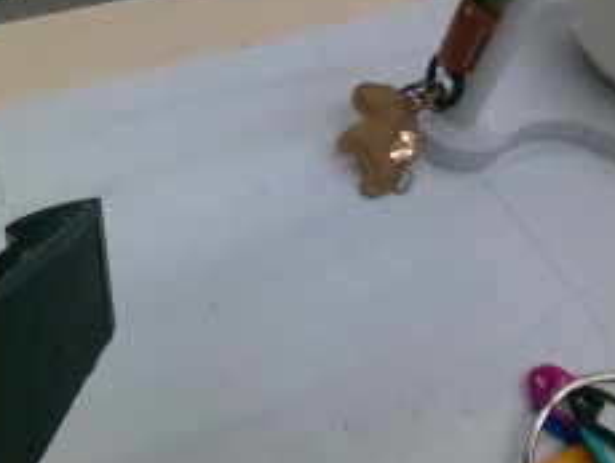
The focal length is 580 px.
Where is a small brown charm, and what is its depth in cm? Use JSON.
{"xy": [381, 137], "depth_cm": 28.4}
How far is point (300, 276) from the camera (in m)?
0.25
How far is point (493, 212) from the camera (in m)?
0.29
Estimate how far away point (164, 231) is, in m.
0.25
